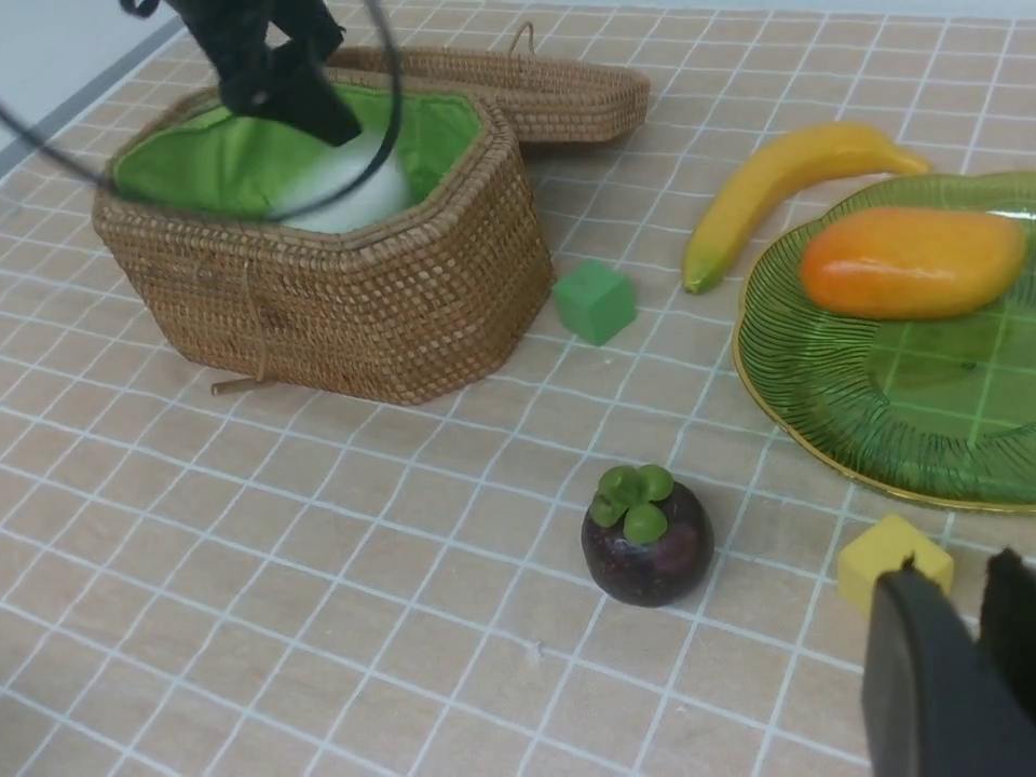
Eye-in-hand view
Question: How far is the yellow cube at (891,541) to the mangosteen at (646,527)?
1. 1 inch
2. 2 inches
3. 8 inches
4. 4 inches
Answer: 4.

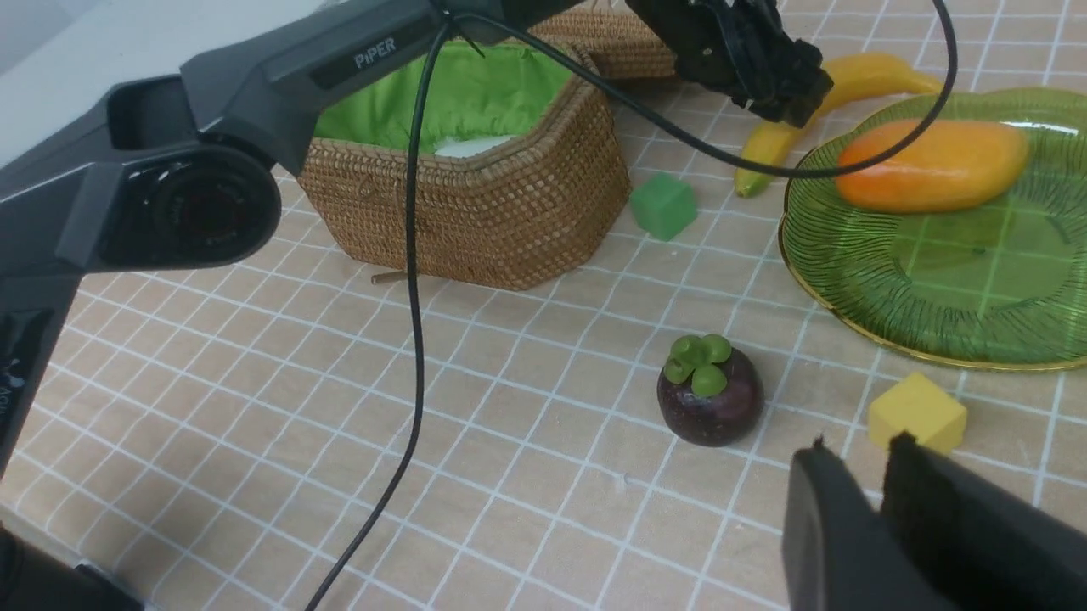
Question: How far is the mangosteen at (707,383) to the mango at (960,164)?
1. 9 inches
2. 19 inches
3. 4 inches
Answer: 1.

